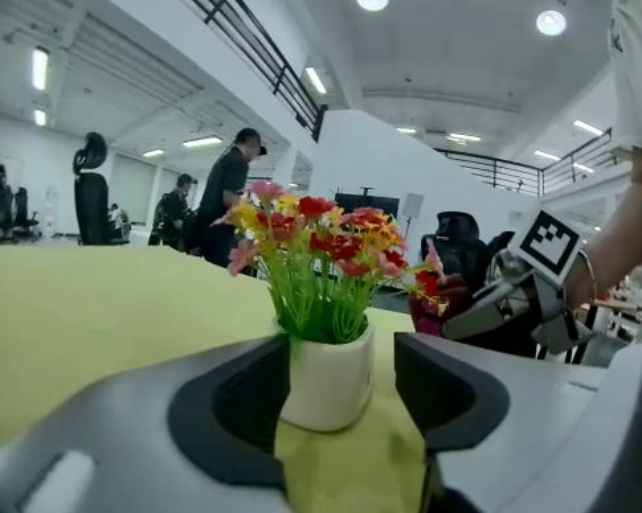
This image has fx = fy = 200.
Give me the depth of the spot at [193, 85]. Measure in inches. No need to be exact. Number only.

77

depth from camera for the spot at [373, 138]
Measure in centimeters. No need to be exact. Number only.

362

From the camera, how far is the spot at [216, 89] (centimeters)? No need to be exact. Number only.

187

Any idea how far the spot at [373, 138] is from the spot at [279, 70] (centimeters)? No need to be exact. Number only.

221

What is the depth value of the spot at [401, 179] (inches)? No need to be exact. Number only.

135

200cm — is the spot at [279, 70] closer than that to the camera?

no

